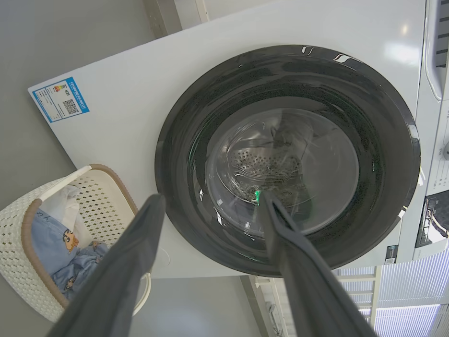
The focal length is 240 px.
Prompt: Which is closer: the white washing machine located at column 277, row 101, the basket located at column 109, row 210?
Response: white washing machine

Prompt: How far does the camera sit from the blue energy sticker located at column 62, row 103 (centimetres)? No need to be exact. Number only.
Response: 44

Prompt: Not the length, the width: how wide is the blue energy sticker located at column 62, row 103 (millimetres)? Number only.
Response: 65

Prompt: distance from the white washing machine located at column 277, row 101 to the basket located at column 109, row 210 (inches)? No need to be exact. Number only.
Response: 16

